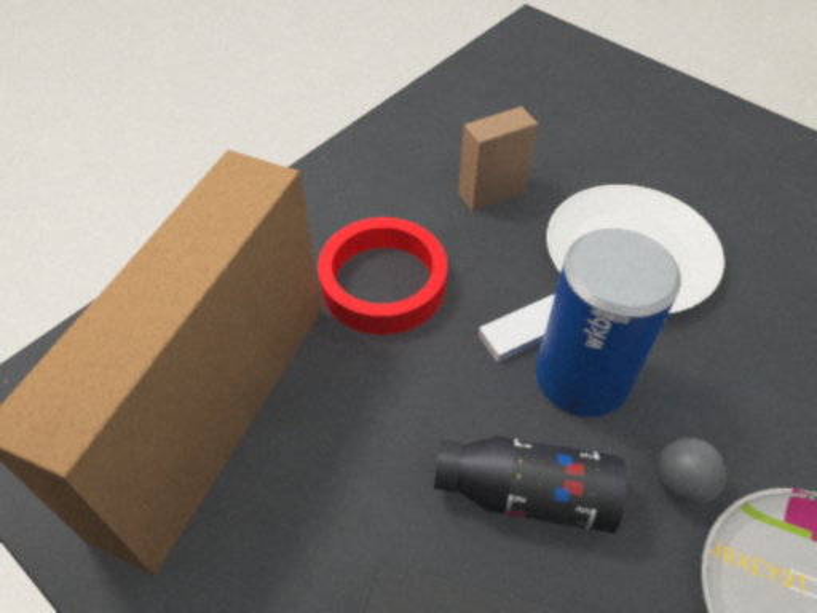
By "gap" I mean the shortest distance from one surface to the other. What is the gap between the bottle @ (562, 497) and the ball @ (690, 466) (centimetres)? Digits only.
2.6
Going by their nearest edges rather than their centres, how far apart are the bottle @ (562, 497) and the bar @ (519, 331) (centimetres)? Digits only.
7.4
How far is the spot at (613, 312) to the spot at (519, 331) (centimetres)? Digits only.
13.0
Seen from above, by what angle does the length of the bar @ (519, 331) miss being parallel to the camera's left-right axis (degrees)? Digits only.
28
